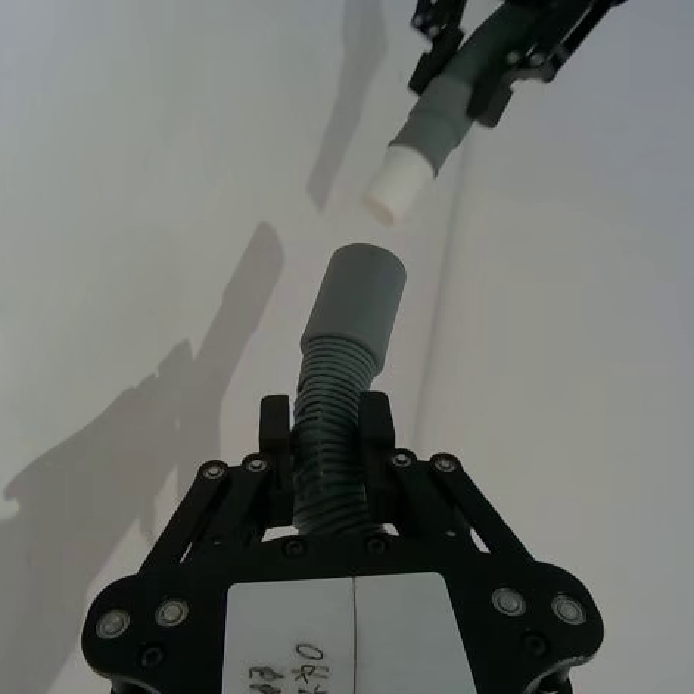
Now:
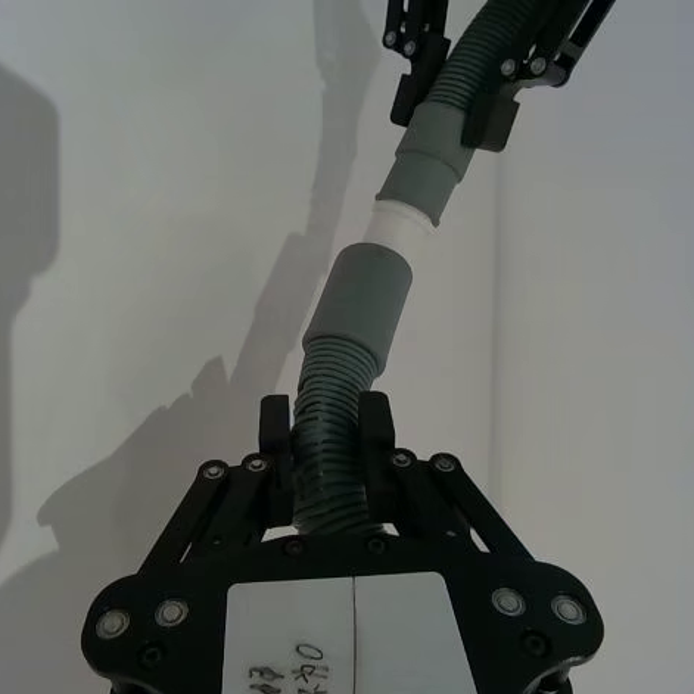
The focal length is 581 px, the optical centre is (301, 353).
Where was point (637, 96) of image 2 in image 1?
[594, 143]
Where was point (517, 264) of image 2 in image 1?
[469, 263]
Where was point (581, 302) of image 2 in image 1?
[516, 308]
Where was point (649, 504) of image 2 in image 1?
[540, 489]
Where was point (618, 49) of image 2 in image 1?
[586, 99]
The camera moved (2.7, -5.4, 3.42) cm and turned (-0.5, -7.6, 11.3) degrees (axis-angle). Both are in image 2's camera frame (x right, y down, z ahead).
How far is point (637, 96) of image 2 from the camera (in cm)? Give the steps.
Match in image 1: (594, 143)
Lens distortion: small
With the camera's turn undone = (594, 143) rotated by (0.5, 7.6, -11.3) degrees = (646, 55)
Shift in y = 55 - 96 = -41 px
Pixels from centre = 55 - 353 = -298 px
Depth = (focal length * move down - pixels from centre * move ahead) / shift = (581 * (-5.4) - (-298) * 3.42) / (-41) = (-3137.4 - (-1019.16)) / (-41) = -2118.24 / (-41) = 51.7 cm
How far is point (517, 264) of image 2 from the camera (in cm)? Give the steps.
Match in image 1: (469, 263)
Lens distortion: small
With the camera's turn undone = (469, 263) rotated by (0.5, 7.6, -11.3) degrees = (533, 213)
Shift in y = 213 - 264 = -51 px
Pixels from centre = 213 - 353 = -140 px
Depth = (focal length * move down - pixels from centre * move ahead) / shift = (581 * (-5.4) - (-140) * 3.42) / (-51) = (-3137.4 - (-478.8)) / (-51) = -2658.6 / (-51) = 52.1 cm
